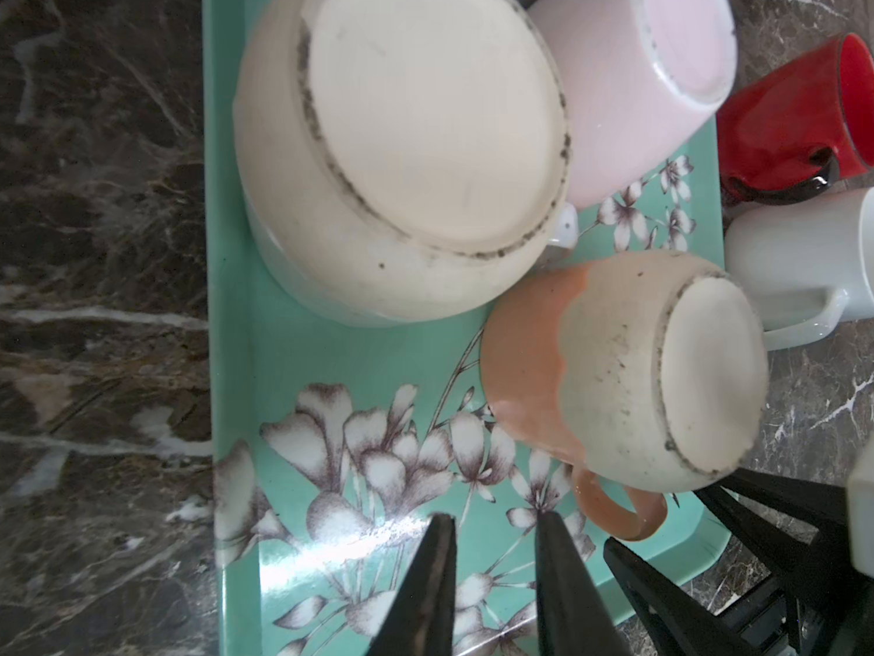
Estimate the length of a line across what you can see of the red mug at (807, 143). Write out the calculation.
Actual size ≈ 9.1 cm
Endpoints: (774, 70), (827, 187)
Apparent size = √((827 - 774)² + (187 - 70)²) = 128 px
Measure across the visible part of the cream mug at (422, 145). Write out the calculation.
Actual size ≈ 7.9 cm
Endpoints: (235, 145), (568, 145)
Apparent size = 568 - 235 = 333 px
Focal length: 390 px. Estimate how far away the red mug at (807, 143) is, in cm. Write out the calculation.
Depth = focal length × actual size / apparent size = 390 × 9.1 / 128 = 27.7 cm
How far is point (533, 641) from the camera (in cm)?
19.6
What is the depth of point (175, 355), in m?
0.138
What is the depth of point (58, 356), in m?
0.124
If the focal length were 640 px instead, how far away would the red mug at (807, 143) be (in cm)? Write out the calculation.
Depth = focal length × actual size / apparent size = 640 × 9.1 / 128 = 45.5 cm
